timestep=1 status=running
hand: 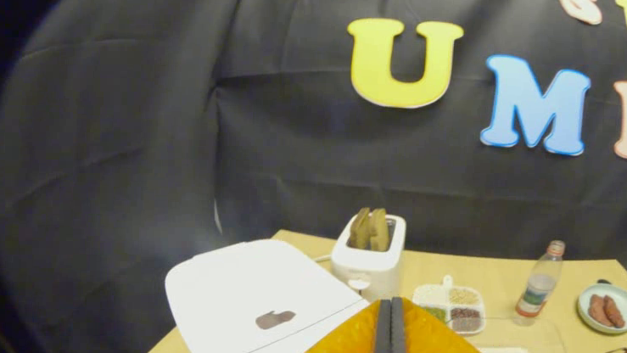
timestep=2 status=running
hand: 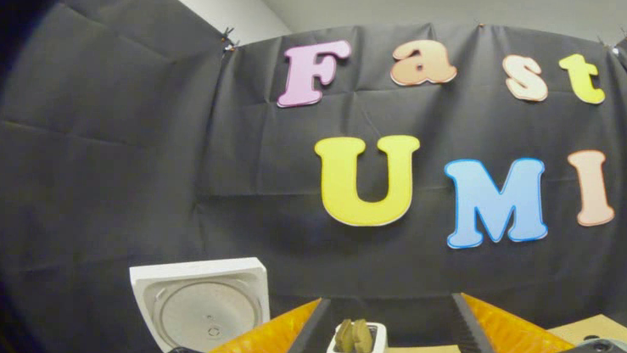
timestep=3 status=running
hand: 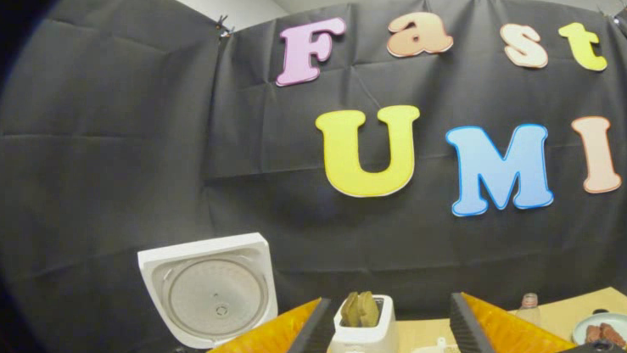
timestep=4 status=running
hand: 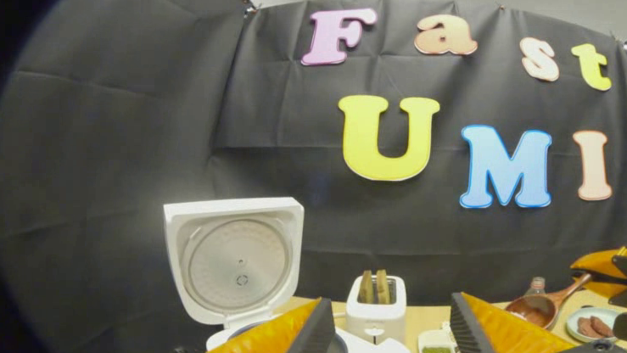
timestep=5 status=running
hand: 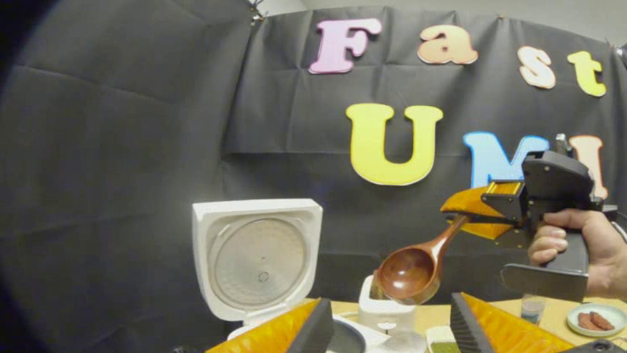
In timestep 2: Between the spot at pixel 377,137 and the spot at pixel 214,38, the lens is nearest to the spot at pixel 377,137.
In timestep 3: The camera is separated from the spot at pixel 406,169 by 83.3 cm.
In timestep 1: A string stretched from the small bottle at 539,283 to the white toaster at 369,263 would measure 36.0 cm.
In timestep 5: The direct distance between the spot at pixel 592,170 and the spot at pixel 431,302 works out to 91.7 cm.
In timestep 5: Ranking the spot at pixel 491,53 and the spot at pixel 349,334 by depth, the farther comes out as the spot at pixel 491,53.
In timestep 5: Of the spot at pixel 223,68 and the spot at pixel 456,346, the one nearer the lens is the spot at pixel 456,346.
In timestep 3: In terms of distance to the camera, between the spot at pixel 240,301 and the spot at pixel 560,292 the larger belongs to the spot at pixel 560,292.
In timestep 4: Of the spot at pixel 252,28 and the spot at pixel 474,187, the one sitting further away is the spot at pixel 252,28.
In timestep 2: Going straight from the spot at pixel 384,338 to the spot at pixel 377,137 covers 71.4 cm.
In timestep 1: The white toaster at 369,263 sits 48.2 cm from the camera.
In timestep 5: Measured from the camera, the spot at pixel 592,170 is 64.7 cm away.
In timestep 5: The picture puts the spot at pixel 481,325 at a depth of 8.7 cm.
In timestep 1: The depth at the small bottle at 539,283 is 35.7 cm.
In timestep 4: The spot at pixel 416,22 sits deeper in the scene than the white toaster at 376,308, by 37.9 cm.
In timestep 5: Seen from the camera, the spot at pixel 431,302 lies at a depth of 83.4 cm.
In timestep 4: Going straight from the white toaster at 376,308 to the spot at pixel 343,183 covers 51.0 cm.
